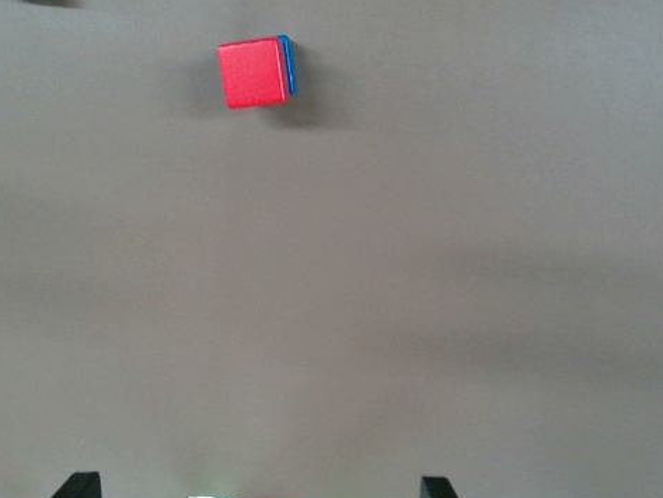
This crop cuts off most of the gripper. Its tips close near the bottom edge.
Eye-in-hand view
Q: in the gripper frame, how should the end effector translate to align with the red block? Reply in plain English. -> The planar move that aligns the end effector with the red block is 2.6 cm left and 21.2 cm up.
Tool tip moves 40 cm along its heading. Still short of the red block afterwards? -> no
